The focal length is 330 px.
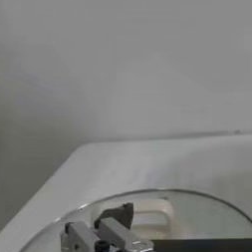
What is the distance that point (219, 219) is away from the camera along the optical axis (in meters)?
0.396

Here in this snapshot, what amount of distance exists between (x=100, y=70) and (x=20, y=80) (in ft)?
0.568

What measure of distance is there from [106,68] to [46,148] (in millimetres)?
236

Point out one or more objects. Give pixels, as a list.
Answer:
- glass (180, 202)

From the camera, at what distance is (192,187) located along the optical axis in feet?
1.611

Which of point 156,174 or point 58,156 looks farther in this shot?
point 58,156

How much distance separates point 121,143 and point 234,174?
0.931 ft

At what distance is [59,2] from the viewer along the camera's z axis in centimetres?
66.4

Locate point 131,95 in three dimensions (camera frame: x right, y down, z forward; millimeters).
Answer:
(15, -64, 695)

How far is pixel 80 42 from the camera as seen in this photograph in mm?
681

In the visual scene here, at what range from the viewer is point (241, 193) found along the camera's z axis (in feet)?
1.483

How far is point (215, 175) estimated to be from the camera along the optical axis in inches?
20.36

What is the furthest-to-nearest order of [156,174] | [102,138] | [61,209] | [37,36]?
[102,138] → [37,36] → [156,174] → [61,209]

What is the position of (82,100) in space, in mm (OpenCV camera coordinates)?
(-89, -53, 722)

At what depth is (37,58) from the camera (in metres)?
0.711

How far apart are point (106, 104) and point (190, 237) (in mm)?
399

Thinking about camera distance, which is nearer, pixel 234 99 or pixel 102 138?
pixel 234 99

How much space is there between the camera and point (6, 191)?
0.841m
